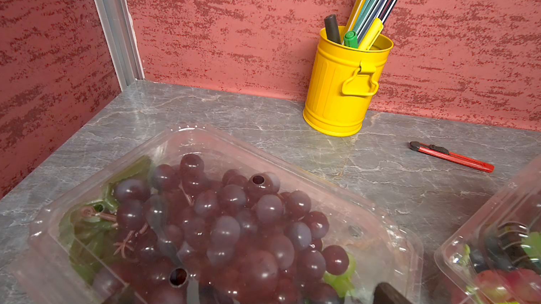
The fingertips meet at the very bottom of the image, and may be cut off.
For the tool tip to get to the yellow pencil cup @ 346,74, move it 113 mm right, 42 mm up and 247 mm forward.
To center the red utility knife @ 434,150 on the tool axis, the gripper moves 245 mm right and 49 mm down.
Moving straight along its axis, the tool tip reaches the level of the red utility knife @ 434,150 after 235 mm.
